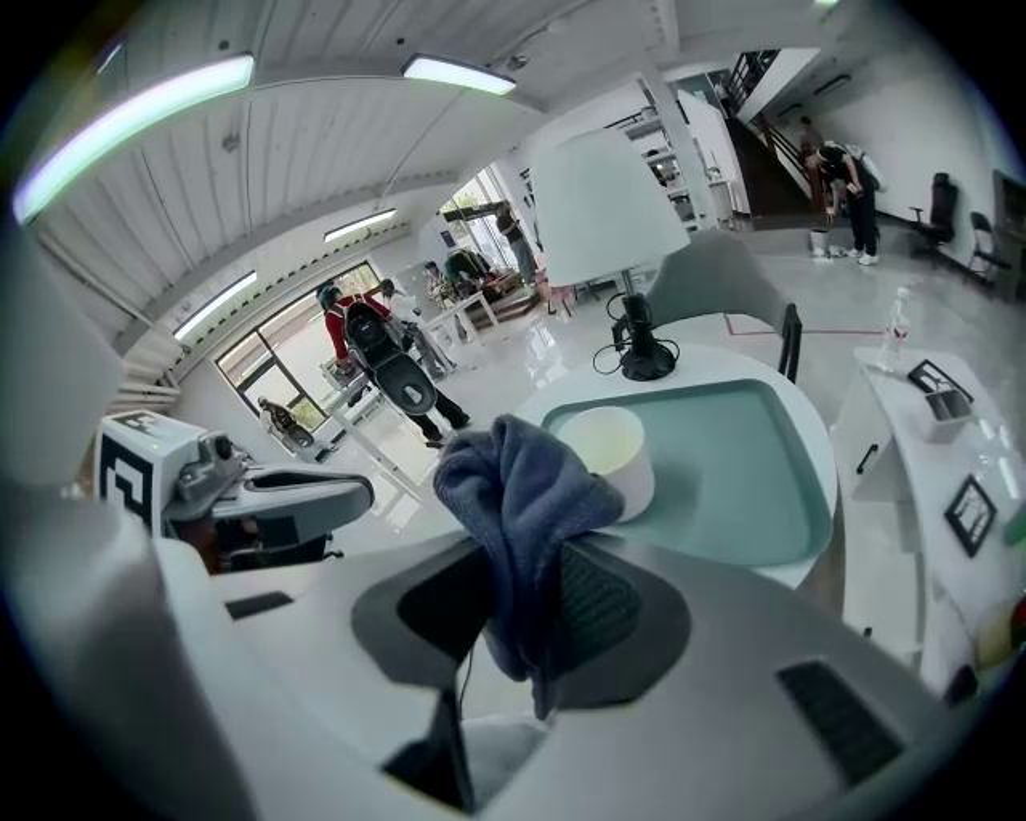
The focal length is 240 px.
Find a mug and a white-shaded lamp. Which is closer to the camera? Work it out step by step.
Mug: at (618, 459), depth ≈ 18.4 cm
White-shaded lamp: at (618, 226), depth ≈ 22.3 cm
Depths: 18.4 < 22.3
Closer to the camera: mug
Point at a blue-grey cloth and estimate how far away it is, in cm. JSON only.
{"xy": [517, 497], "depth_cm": 9.7}
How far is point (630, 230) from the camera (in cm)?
22.0
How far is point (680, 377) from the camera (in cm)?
34.6
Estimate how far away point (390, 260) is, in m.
3.956
